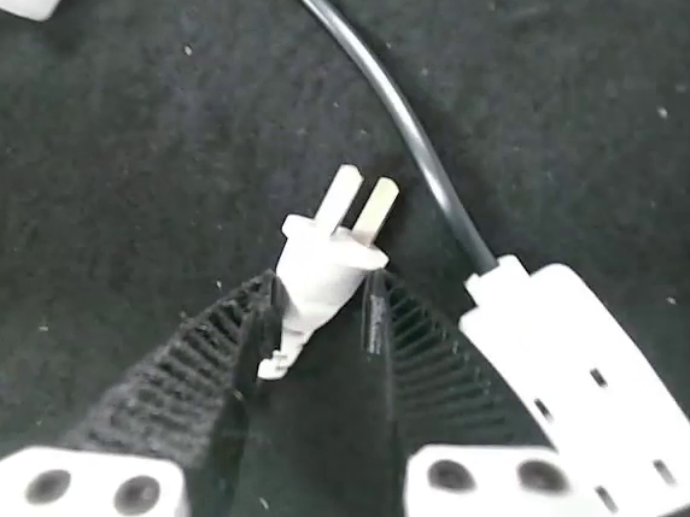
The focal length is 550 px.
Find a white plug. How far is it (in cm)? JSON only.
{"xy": [326, 258], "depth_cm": 11.5}
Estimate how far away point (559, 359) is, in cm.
11.3
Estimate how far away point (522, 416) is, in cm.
8.9
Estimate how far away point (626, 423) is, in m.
0.111
